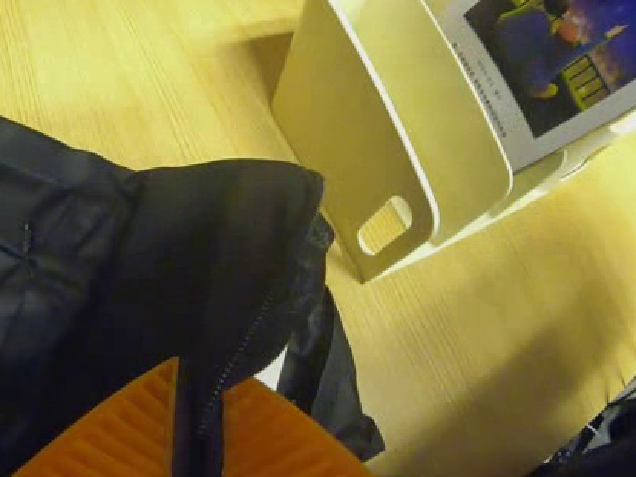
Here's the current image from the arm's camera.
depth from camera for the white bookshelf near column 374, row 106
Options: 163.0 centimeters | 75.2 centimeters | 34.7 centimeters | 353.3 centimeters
34.7 centimeters
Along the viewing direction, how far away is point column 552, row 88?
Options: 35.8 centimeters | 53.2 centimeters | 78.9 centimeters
35.8 centimeters
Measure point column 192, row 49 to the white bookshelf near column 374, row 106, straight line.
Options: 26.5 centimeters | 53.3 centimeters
26.5 centimeters
